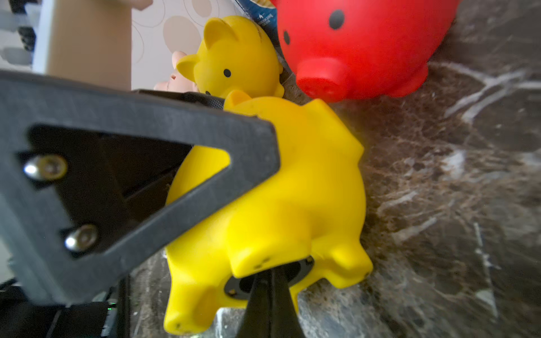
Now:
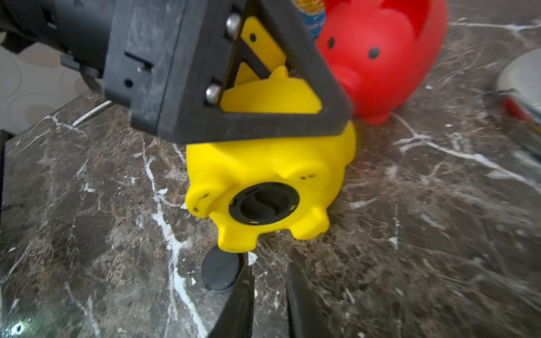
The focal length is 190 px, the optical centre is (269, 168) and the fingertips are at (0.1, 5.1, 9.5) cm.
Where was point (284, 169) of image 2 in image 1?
[233, 261]
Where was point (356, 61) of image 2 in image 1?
[322, 42]
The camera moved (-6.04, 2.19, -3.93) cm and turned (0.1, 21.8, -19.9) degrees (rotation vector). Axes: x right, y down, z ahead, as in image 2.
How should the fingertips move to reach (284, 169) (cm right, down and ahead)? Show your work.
Match in image 1: (233, 261)
Lens distortion: small
Corrected for the turn = (233, 261) rotated by (-0.1, -21.8, 19.9) degrees = (110, 245)
Parallax in x = 110 − 284 = -174 px
Pixels from centre = 110 − 269 = -159 px
Depth = (focal length × move right − pixels from centre × move ahead) ÷ parallax = (190 × (-6.04) − (-159) × (-3.93)) ÷ (-174) = (-1147.6 − 624.87) ÷ (-174) = -1772.47 ÷ (-174) = 10.2 cm
Right of the camera = (x − centre x) × depth ÷ focal length = (284 − 269) × 10.2 ÷ 190 = 0.8 cm
Down from the camera = (y − centre y) × depth ÷ focal length = (169 − 168) × 10.2 ÷ 190 = 0.1 cm
Offset = (right, down, depth) − fingertips = (0.8, 0.1, 10.2) − (0.1, 5.1, 9.5) = (0.7, -5.0, 0.7) cm
Would closing now pinch that exact spot? no
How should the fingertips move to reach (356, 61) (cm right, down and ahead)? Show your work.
Match in image 1: (322, 42)
Lens distortion: small
Corrected for the turn = (322, 42) rotated by (-0.1, -21.8, 19.9) degrees = (286, 63)
Parallax in x = 286 − 356 = -70 px
Pixels from centre = 286 − 269 = 17 px
Depth = (focal length × move right − pixels from centre × move ahead) ÷ parallax = (190 × (-6.04) − 17 × (-3.93)) ÷ (-70) = (-1147.6 − (-66.81)) ÷ (-70) = -1080.79 ÷ (-70) = 15.4 cm
Right of the camera ≈ 7.1 cm
Down from the camera ≈ -8.1 cm
Offset = (right, down, depth) − fingertips = (7.1, -8.1, 15.4) − (0.1, 5.1, 9.5) = (7.0, -13.2, 5.9) cm
Would closing now pinch that exact spot? no
